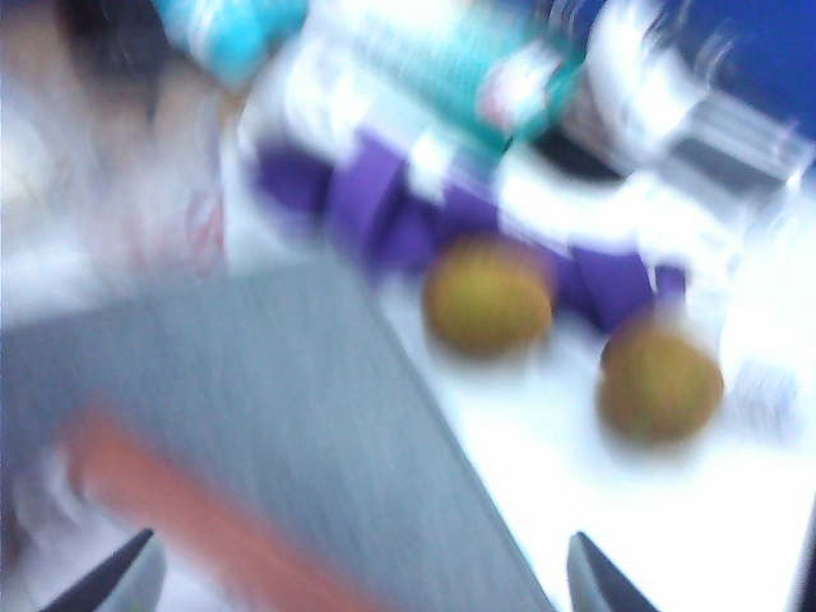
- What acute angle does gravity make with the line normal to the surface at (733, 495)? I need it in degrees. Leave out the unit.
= 0
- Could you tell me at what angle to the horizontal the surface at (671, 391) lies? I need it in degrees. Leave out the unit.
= 28
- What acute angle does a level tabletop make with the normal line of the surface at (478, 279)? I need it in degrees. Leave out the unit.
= 68
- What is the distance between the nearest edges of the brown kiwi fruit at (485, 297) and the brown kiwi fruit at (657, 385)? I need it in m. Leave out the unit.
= 0.036
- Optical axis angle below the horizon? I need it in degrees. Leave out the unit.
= 48
